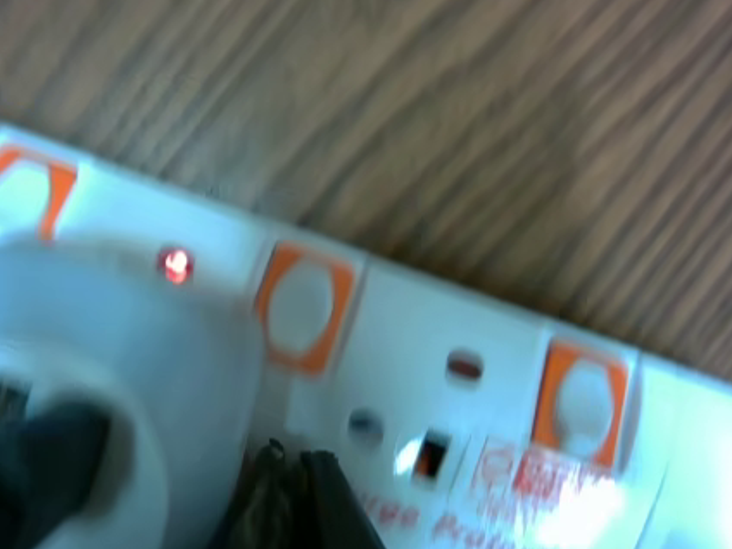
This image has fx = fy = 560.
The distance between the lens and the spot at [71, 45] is 118 millimeters.
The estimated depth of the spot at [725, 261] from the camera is 135 millimeters.
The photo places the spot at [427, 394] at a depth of 103 millimeters.
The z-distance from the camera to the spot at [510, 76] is 128 millimeters.
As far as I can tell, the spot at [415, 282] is 108 millimeters from the camera.
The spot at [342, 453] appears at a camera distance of 101 millimeters.
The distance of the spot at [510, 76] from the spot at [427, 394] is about 73 millimeters.
